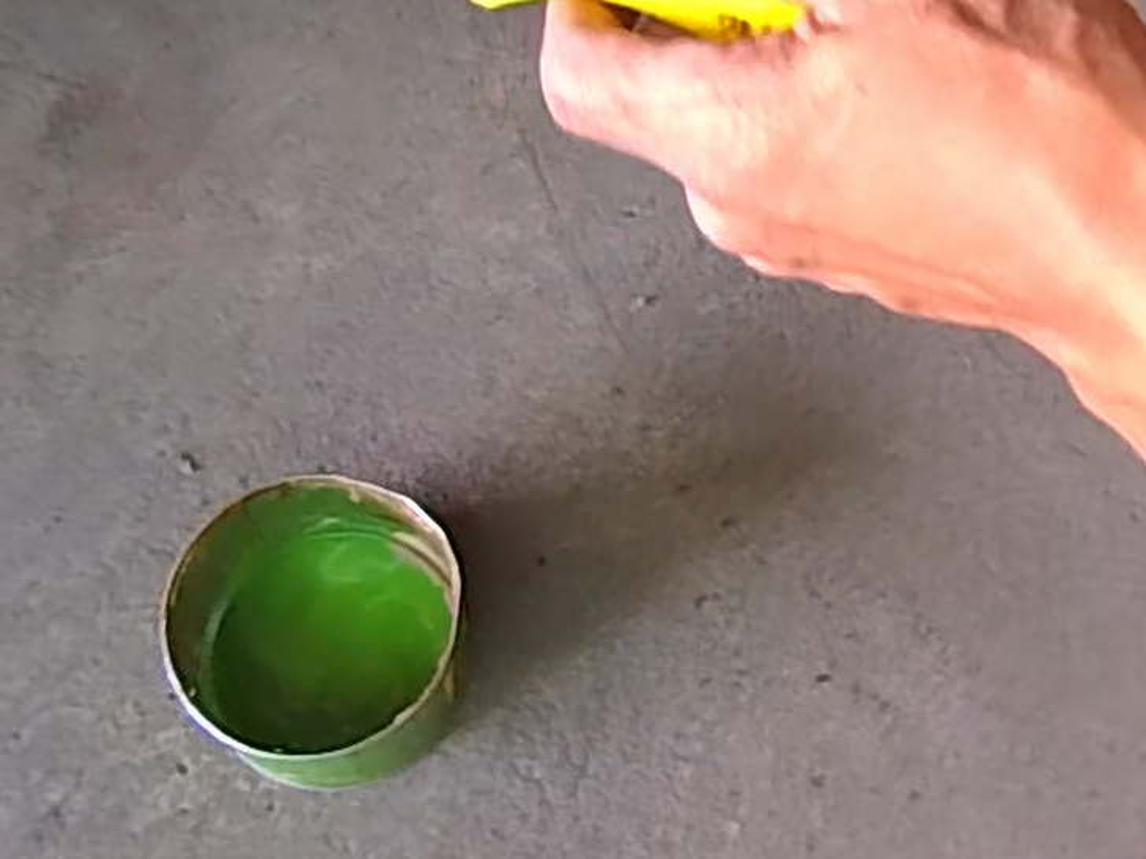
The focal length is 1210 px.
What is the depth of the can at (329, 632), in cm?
44.2
